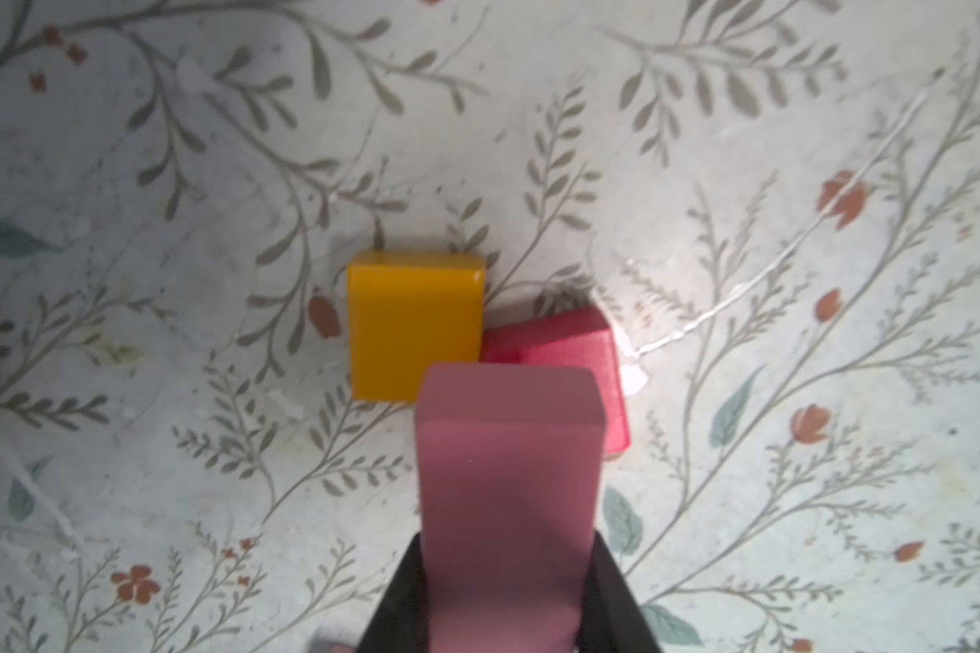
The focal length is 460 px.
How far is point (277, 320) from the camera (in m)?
0.114
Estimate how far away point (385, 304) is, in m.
0.098
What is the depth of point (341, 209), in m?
0.107
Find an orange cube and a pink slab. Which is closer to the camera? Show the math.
Orange cube: at (414, 294), depth ≈ 9.7 cm
Pink slab: at (518, 501), depth ≈ 7.4 cm
Compare the depths: 7.4 < 9.7
Closer: pink slab
